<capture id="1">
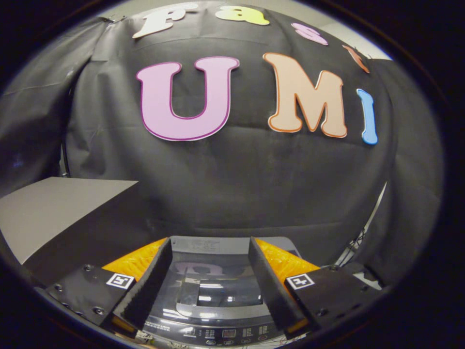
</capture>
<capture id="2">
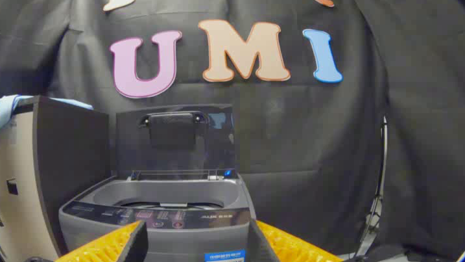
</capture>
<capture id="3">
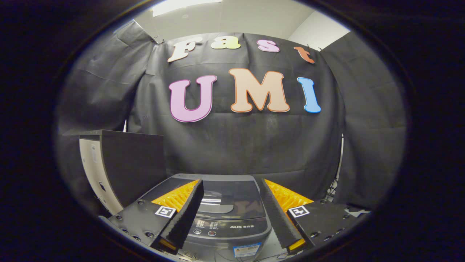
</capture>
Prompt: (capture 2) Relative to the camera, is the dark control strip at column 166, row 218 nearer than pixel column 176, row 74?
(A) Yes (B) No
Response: (A) Yes

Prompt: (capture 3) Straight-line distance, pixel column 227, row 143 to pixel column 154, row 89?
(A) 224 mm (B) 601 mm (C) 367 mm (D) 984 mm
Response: (B) 601 mm

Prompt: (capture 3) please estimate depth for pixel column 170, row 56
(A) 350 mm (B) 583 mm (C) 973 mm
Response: (B) 583 mm

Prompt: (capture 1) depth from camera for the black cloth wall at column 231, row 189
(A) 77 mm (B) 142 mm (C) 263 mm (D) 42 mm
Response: (C) 263 mm

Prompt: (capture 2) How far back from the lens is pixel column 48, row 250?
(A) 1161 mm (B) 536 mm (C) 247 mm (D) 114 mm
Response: (C) 247 mm

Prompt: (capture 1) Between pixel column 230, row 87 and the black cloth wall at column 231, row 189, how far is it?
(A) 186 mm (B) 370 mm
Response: (A) 186 mm

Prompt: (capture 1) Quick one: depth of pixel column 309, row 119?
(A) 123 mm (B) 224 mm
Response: (B) 224 mm

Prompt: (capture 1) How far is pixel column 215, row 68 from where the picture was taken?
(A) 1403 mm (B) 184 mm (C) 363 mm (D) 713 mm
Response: (B) 184 mm

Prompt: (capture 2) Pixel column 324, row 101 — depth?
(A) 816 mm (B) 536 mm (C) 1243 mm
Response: (A) 816 mm

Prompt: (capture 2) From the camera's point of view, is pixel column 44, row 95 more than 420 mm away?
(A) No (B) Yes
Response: (B) Yes

